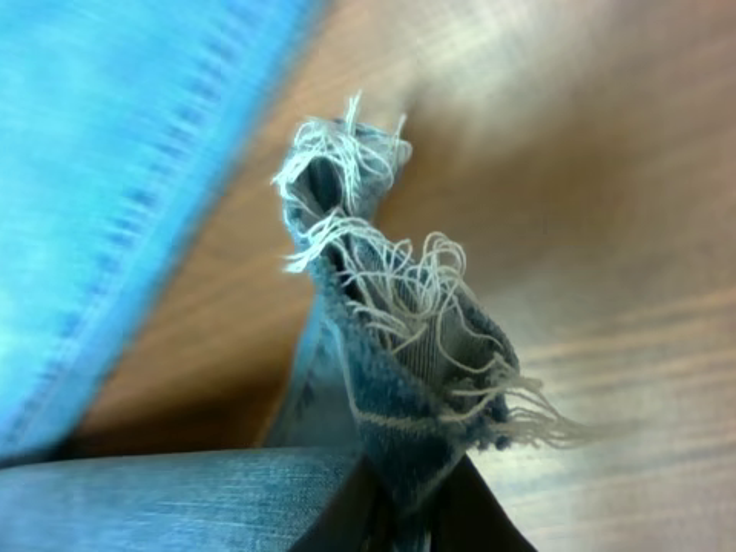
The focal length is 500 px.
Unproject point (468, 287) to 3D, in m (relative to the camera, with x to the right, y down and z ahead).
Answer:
(0.043, 0.005, 0.210)

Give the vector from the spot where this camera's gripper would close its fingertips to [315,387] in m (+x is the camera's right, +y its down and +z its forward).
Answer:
(-0.034, 0.021, 0.158)

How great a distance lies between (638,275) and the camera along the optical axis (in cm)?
18.9

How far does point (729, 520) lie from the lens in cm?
21.4

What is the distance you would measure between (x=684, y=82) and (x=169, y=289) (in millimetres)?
243

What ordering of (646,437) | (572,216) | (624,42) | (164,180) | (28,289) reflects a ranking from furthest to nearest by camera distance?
(28,289)
(164,180)
(646,437)
(572,216)
(624,42)

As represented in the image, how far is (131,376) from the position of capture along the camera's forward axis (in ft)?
0.952

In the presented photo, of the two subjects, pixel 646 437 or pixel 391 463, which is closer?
pixel 391 463

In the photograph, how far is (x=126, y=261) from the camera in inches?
10.30

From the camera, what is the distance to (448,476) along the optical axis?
7.1 centimetres

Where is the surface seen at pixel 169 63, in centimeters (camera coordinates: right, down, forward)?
(-8.3, -9.0, 21.7)

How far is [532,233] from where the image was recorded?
196 mm

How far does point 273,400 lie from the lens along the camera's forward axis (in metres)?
0.267

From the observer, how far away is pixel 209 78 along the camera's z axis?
214mm

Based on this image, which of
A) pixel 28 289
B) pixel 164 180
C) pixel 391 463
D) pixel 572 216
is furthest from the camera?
pixel 28 289

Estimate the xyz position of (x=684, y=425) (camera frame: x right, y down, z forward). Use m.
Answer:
(0.139, 0.066, 0.205)

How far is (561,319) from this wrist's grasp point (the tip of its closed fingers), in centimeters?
13.4

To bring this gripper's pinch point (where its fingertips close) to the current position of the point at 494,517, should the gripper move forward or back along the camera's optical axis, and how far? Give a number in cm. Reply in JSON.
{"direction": "back", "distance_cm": 3.5}

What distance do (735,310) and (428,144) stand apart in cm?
13.8

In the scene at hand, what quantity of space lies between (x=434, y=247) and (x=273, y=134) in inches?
3.28

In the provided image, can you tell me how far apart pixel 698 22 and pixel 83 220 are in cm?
27.8

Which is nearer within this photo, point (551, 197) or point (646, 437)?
point (551, 197)

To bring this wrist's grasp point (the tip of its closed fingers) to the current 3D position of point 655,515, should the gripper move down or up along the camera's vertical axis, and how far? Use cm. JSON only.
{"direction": "down", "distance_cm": 8.0}

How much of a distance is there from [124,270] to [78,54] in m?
0.101

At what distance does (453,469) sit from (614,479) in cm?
19.6

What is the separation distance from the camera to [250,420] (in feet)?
0.908
